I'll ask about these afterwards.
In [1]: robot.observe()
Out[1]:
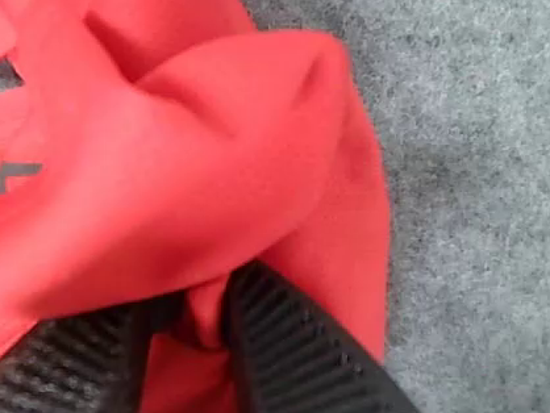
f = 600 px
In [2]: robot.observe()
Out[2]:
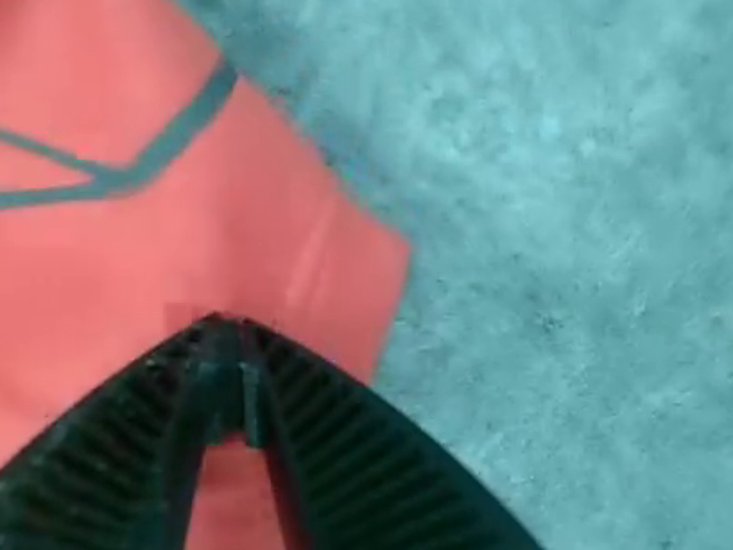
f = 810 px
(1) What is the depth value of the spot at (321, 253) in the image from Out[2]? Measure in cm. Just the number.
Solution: 14.3
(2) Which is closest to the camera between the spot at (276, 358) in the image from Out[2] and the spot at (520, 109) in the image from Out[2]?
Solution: spot at (276, 358) in the image from Out[2]
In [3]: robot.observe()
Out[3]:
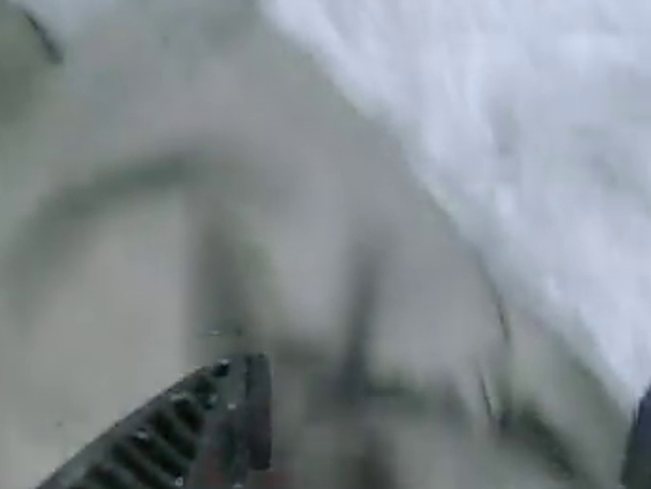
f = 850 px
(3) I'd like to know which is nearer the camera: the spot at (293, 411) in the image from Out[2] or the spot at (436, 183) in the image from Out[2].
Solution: spot at (293, 411) in the image from Out[2]
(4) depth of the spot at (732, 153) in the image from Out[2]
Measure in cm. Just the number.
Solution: 16.6
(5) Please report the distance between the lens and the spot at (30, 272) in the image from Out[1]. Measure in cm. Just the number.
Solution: 9.8
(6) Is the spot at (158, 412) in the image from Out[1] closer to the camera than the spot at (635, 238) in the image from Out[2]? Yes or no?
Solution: Yes.
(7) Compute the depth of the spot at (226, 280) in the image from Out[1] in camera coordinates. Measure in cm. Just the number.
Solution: 12.1
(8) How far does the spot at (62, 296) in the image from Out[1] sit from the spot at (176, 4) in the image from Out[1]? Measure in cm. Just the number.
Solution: 6.2
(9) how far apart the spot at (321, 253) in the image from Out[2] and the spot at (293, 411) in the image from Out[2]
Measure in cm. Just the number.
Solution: 3.8
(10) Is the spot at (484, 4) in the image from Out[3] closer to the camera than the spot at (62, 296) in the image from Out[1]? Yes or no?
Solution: No.
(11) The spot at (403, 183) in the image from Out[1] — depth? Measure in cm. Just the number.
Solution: 15.2
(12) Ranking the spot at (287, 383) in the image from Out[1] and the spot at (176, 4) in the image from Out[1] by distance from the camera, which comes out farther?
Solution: spot at (176, 4) in the image from Out[1]
